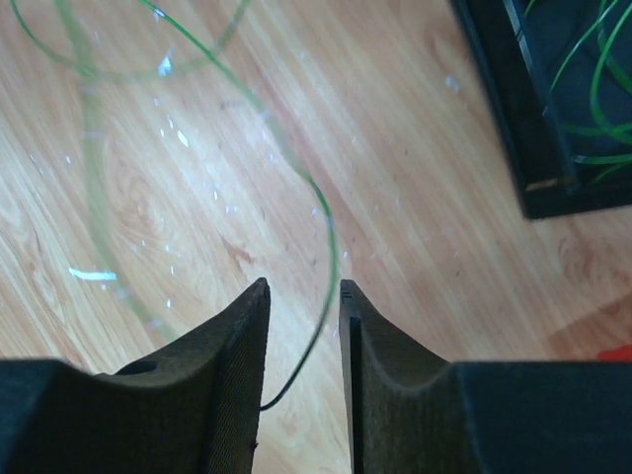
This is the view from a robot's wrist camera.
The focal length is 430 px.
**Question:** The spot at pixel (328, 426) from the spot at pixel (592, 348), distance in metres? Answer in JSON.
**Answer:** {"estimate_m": 0.153}

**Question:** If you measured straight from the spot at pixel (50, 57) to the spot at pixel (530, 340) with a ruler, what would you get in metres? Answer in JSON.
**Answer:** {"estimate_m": 0.324}

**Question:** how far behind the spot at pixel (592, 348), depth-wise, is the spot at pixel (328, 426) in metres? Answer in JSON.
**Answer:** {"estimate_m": 0.035}

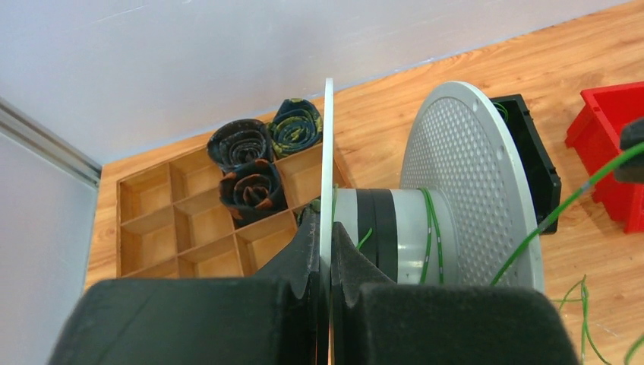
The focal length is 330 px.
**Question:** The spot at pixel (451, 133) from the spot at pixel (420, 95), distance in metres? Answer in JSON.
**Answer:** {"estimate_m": 0.432}

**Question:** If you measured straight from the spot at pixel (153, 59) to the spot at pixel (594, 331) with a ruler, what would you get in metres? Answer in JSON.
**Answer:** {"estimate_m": 0.663}

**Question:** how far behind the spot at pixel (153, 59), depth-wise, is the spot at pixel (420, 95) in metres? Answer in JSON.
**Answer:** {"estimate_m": 0.087}

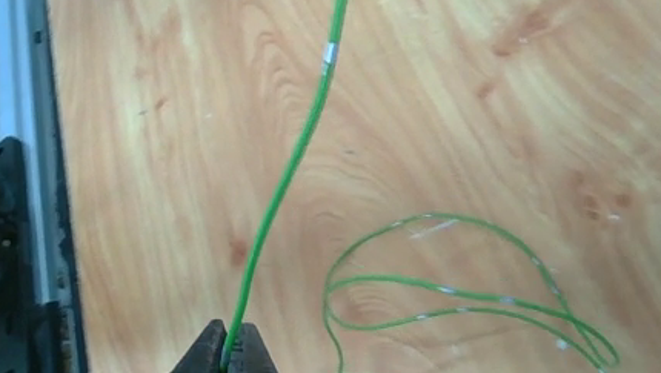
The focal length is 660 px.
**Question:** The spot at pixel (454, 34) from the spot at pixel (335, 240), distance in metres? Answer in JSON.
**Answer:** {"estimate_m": 0.111}

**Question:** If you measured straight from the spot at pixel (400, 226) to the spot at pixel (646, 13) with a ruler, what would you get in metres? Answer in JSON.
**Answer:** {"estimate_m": 0.128}

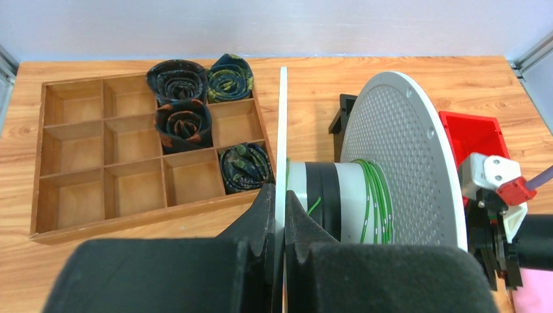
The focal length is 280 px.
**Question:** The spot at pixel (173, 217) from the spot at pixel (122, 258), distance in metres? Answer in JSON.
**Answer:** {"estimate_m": 0.438}

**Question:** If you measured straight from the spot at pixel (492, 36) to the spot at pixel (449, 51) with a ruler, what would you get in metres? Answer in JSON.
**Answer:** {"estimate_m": 0.095}

